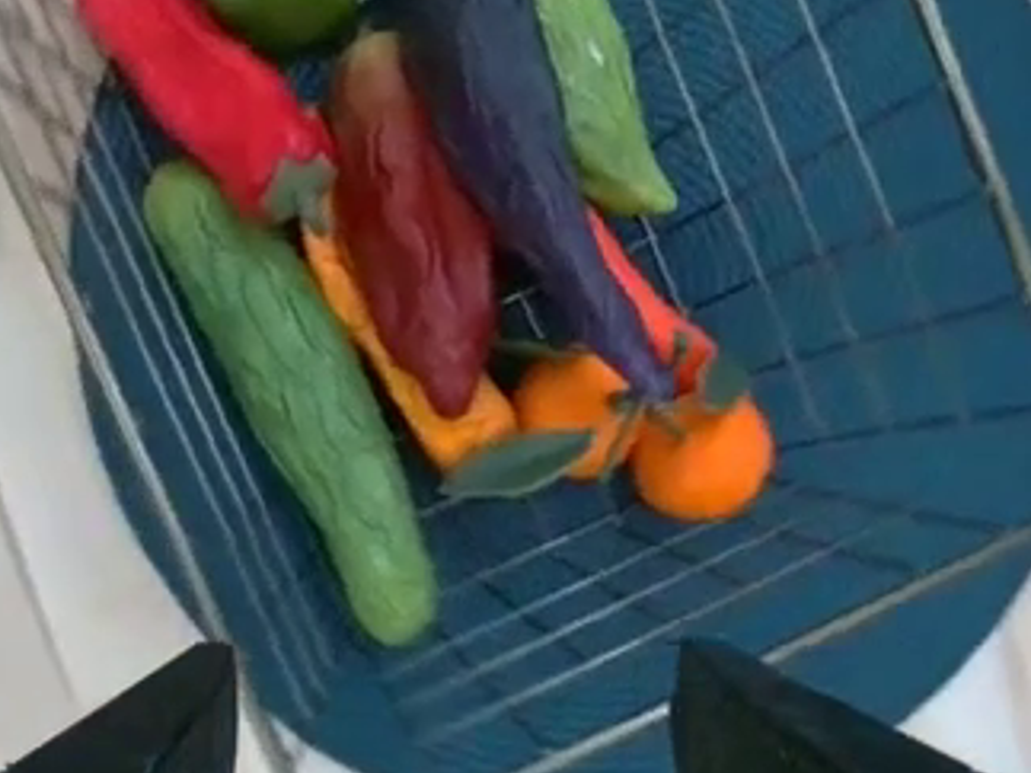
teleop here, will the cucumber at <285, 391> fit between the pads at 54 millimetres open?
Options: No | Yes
Yes
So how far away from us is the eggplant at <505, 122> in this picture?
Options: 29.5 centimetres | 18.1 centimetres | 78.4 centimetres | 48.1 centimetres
29.5 centimetres
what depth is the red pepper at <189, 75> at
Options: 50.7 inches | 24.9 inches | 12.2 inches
12.2 inches
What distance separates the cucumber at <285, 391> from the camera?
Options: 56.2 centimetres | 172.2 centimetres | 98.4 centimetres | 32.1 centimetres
32.1 centimetres
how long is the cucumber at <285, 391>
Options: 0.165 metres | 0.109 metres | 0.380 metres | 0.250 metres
0.165 metres
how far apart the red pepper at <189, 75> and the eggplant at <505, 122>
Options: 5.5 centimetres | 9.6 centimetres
9.6 centimetres
